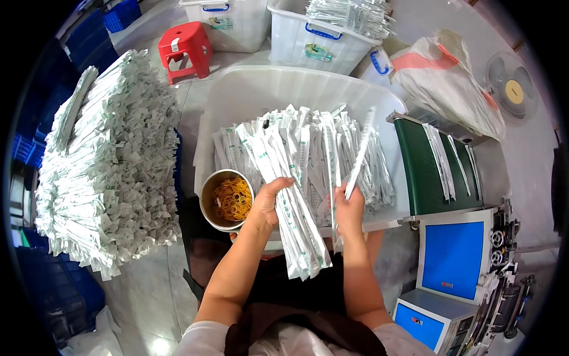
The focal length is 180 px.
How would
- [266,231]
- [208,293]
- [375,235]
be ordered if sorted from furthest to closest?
[375,235]
[266,231]
[208,293]

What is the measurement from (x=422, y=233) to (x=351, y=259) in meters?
0.805

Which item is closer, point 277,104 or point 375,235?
point 375,235

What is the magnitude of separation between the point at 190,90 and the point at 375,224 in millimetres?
1176

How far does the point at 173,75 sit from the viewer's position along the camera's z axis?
2.623 feet

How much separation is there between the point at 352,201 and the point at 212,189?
0.331 meters

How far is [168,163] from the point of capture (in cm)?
53.0

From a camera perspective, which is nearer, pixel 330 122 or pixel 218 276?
pixel 218 276

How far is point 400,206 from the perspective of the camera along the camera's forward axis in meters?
0.620

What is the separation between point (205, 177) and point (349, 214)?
341 mm

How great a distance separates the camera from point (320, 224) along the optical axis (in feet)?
1.620

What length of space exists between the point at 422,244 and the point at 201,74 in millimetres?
1611

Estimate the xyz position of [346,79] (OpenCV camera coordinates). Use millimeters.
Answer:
(198, -380, 519)

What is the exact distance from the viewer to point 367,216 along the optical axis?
0.677 meters

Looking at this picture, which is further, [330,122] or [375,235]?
[375,235]

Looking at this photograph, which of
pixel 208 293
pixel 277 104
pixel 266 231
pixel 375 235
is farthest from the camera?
pixel 277 104

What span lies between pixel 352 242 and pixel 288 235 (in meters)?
0.120

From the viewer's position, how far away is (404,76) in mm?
590

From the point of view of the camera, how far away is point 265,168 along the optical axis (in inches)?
13.49

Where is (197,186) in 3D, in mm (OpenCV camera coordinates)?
(-219, -8, 398)

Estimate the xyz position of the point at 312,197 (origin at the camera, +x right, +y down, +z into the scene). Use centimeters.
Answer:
(6.4, 2.1, 48.9)

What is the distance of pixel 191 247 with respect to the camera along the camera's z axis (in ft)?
1.214

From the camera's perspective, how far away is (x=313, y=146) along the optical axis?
1.695 ft
